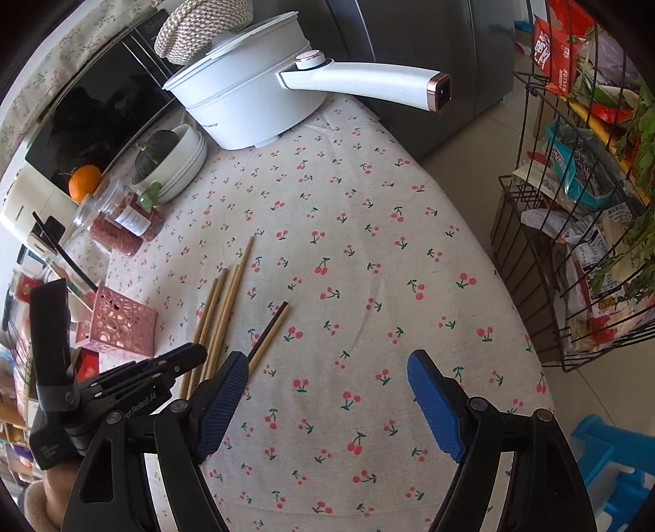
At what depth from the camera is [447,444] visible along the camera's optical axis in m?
0.067

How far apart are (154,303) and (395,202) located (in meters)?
0.338

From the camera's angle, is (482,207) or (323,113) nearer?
(323,113)

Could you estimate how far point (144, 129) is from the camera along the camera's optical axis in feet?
1.277

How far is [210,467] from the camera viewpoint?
186 millimetres

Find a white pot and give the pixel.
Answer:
(242, 102)

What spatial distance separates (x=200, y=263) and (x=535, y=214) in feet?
1.450

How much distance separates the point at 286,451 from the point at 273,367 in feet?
0.245

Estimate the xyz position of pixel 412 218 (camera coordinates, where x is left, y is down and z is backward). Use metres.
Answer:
(-0.076, -0.064, -0.218)

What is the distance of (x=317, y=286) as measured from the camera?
22.5cm

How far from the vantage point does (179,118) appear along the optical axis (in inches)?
17.30

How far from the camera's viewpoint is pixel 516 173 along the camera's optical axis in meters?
0.250

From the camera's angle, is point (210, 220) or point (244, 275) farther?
point (210, 220)

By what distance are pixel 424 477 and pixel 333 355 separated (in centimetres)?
12.3

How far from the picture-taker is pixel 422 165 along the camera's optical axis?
60.3cm

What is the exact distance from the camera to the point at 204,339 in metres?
0.240

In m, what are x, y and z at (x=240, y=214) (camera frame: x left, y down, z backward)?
(0.113, -0.093, -0.297)

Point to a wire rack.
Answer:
(573, 246)

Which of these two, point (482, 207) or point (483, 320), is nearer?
point (483, 320)
